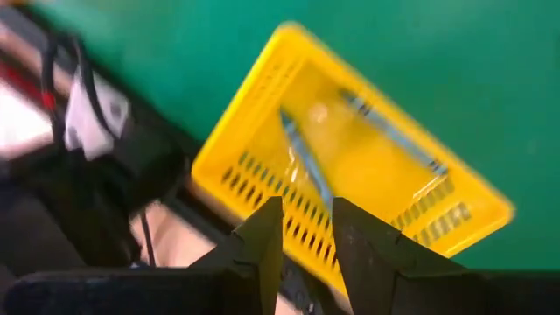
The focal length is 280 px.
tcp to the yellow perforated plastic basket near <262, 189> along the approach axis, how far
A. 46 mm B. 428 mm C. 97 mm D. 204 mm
C
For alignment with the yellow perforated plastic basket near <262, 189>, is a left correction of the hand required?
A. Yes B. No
A
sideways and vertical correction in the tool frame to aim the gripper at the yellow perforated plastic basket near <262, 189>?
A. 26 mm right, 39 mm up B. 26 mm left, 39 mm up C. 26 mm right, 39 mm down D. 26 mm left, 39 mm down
D
